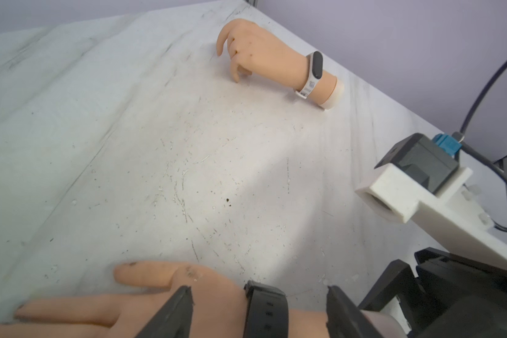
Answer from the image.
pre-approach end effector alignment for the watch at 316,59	8 centimetres right, then 10 centimetres up
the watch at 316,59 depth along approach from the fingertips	29 centimetres
